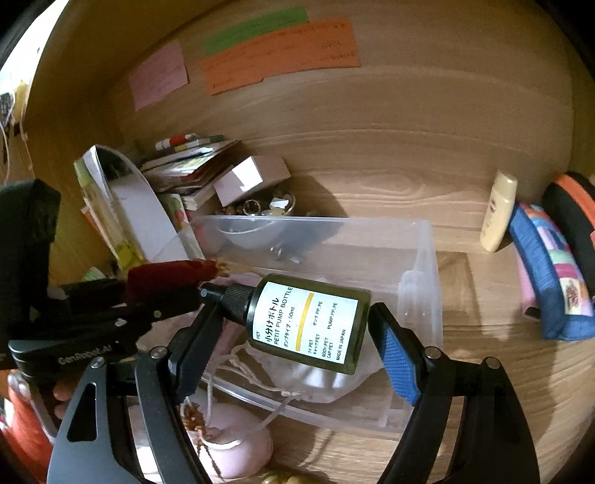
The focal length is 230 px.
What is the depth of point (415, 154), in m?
0.230
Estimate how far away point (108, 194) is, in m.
0.183
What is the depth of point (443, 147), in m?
0.210
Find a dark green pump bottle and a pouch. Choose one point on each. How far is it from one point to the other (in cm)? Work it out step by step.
Dark green pump bottle: at (309, 320), depth: about 8.8 cm
Pouch: at (167, 276), depth: about 13.8 cm
Offset in the image plane: about 9.2 cm
Depth offset = 13.8 - 8.8 = 5.0 cm
Straight-line distance = sqrt(offset in the image plane^2 + depth offset^2) = sqrt(9.2^2 + 5.0^2) = 10.5 cm
